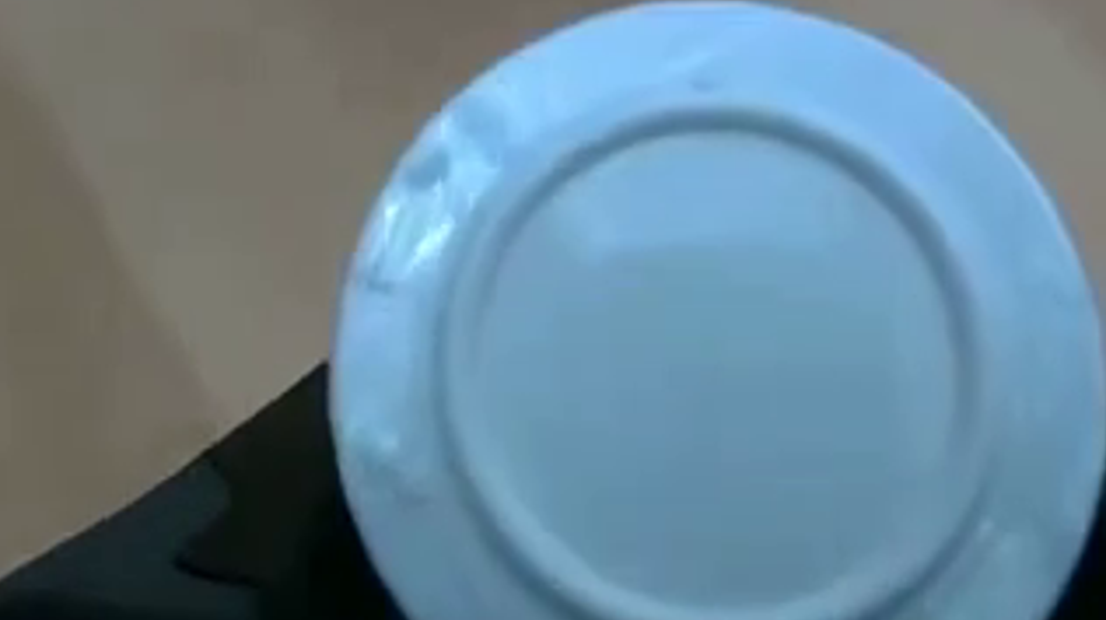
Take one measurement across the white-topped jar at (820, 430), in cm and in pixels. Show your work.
Real size: about 4.7 cm
Endpoints: (357, 250), (1088, 534)
Size in pixels = sqrt((1088 - 357)^2 + (534 - 250)^2) = 784 px
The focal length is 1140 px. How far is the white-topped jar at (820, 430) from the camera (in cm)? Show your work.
Distance = focal length * real size / size in pixels = 1140 * 4.7 / 784 = 6.8 cm
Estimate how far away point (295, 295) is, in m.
0.19
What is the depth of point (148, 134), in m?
0.20
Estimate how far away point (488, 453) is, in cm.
6.7
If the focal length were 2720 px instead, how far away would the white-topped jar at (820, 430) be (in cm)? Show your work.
Distance = focal length * real size / size in pixels = 2720 * 4.7 / 784 = 16.3 cm
